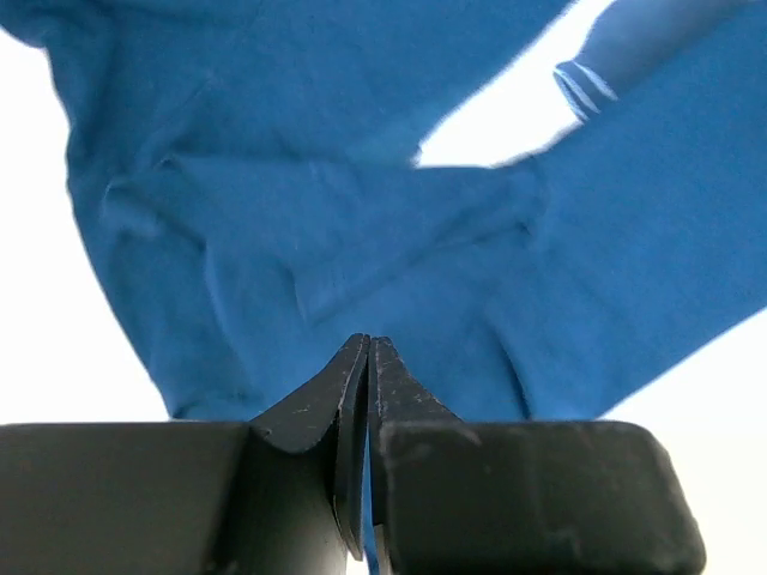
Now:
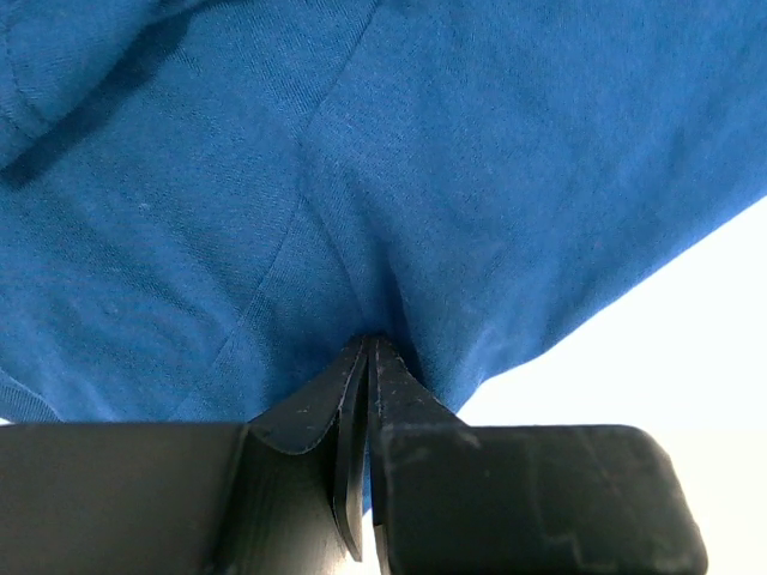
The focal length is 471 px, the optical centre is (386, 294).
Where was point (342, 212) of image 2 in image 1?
[494, 355]
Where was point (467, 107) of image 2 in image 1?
[567, 310]
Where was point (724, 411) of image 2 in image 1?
[711, 496]
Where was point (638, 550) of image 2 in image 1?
on the gripper
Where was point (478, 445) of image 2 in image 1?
on the gripper
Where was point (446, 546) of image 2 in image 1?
on the gripper
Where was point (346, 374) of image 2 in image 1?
on the gripper
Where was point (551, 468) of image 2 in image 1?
on the gripper
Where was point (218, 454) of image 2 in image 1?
on the gripper
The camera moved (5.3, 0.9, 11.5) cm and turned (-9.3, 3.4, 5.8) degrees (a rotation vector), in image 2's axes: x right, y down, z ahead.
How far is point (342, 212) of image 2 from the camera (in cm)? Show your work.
Same point in image 1: (494, 355)
Lens distortion: small
With the camera's turn undone = (494, 355) rotated by (9.3, -3.4, -5.8) degrees = (466, 268)
Parallax in x = 466 - 342 = 124 px
Pixels from centre = 466 - 386 = 80 px
Depth = (focal length × move right - pixels from centre × move ahead) / parallax = (471 × 5.3 - 80 × 11.5) / 124 = (2496.3 - 920) / 124 = 1576.3 / 124 = 12.7 cm
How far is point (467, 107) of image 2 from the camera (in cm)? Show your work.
Same point in image 1: (567, 310)
Lens distortion: small
With the camera's turn undone = (567, 310) rotated by (9.3, -3.4, -5.8) degrees = (534, 217)
Parallax in y = 217 - 107 = 110 px
Pixels from centre = 217 - 294 = -77 px
Depth = (focal length × move down - pixels from centre × move ahead) / parallax = (471 × 0.9 - (-77) × 11.5) / 110 = (423.9 - (-885.5)) / 110 = 1309.4 / 110 = 11.9 cm
